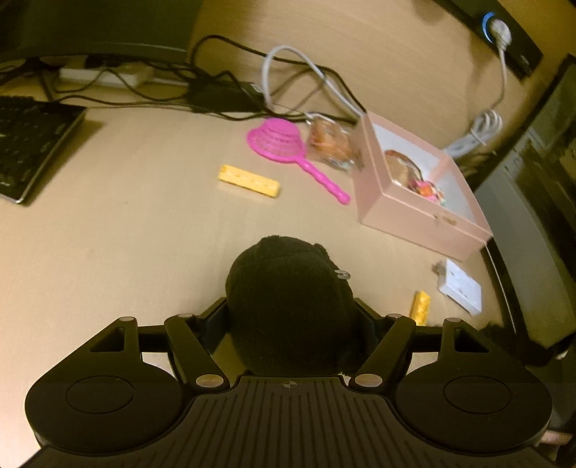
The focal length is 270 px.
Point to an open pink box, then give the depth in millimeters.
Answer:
(425, 220), 301 millimeters

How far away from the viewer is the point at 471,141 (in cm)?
39.7

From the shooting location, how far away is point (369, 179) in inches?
12.39

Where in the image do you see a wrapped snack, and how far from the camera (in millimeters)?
[333, 148], 341 millimeters

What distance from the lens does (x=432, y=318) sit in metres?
0.268

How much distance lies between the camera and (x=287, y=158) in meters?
0.329

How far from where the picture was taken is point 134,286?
0.598 feet

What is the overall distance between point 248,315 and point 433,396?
8.1cm

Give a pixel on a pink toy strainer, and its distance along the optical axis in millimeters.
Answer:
[279, 142], 322 millimeters

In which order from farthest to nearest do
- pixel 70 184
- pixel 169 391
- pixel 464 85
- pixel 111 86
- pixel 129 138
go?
pixel 464 85
pixel 111 86
pixel 129 138
pixel 70 184
pixel 169 391

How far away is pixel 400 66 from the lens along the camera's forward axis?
0.346m

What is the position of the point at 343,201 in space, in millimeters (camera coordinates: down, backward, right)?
(-55, -322, 70)

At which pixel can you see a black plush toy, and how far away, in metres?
(284, 288), 0.117 metres

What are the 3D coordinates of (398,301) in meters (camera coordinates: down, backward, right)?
(0.057, -0.264, 0.117)

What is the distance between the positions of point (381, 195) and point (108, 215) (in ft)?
0.901

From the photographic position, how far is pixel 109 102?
27.6 cm

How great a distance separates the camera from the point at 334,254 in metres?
0.271

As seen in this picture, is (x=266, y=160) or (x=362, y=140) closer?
(x=266, y=160)

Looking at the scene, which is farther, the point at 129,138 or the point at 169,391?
the point at 129,138

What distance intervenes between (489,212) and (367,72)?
324 millimetres

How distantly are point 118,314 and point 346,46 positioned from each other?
44.7 centimetres

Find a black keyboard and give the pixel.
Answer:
(32,144)
